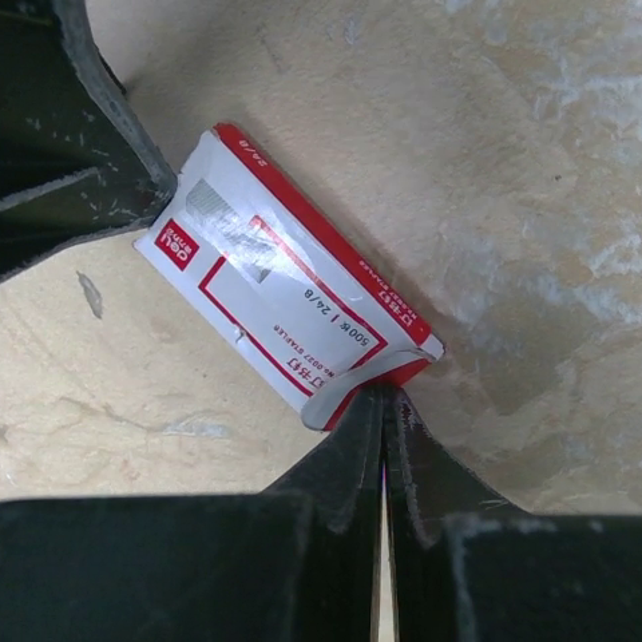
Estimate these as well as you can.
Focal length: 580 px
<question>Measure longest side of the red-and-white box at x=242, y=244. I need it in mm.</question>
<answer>66 mm</answer>
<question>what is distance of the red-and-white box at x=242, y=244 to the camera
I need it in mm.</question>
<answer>137 mm</answer>
